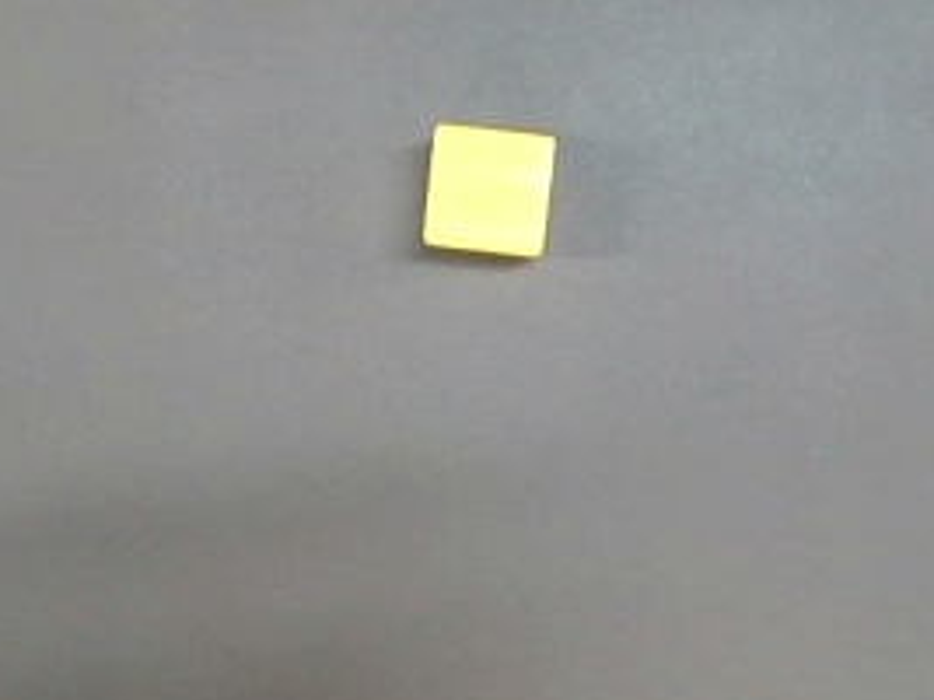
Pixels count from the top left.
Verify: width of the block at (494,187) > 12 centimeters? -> no
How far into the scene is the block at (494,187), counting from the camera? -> 562 millimeters
